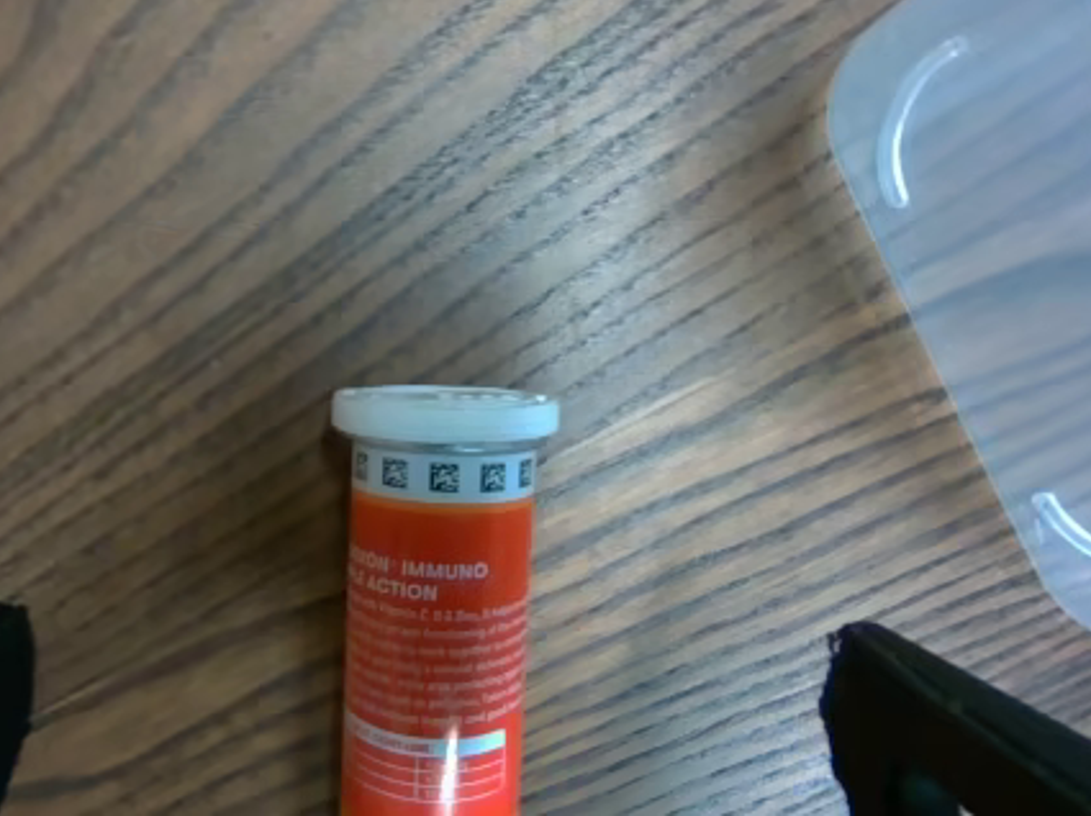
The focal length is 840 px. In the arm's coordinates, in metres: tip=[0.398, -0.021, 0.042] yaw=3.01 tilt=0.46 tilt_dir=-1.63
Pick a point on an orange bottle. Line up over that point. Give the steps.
Orange bottle: at (450, 440)
Spot straight below the gripper: (425, 599)
Error right in the image: about 0.004 m
Error up in the image: about 0.023 m
Image right, in the arm's axes = (cos(yaw), sin(yaw)) = (cos(3.01), sin(3.01)) = (-0.991, 0.131)
Image up, in the arm's axes = (-sin(yaw), cos(yaw)) = (-0.131, -0.991)
Move = error right * image right + error up * image up = 0.004 * (-0.991, 0.131) + 0.023 * (-0.131, -0.991) = (-0.007, -0.022) m
Target = tip + move = (0.398, -0.021) + (-0.007, -0.022) = (0.391, -0.043) m
Length of the move = sqrt((-0.007)^2 + (-0.022)^2) = 0.023 m
Lined up before moving (within 0.02 m)? 0.023 >= 0.02, so no
